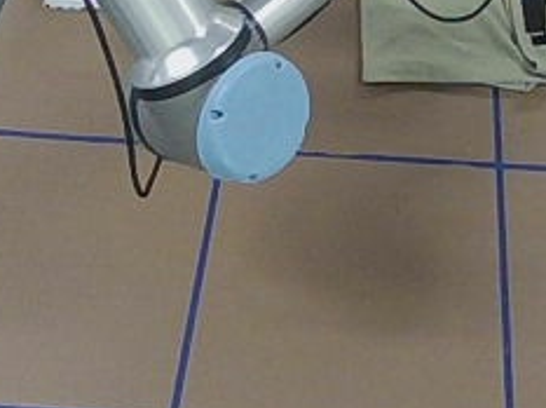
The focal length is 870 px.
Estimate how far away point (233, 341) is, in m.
1.085
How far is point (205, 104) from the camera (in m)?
0.725
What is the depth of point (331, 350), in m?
1.072
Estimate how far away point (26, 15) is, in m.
1.406
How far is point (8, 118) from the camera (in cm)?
128.3
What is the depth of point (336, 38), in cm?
138.6
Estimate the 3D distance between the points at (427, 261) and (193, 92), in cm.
52.0
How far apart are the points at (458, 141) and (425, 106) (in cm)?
7.9
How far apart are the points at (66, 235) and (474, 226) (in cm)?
55.3
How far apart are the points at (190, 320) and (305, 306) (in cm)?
14.7
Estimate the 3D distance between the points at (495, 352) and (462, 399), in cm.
7.5
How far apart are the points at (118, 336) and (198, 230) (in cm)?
17.7
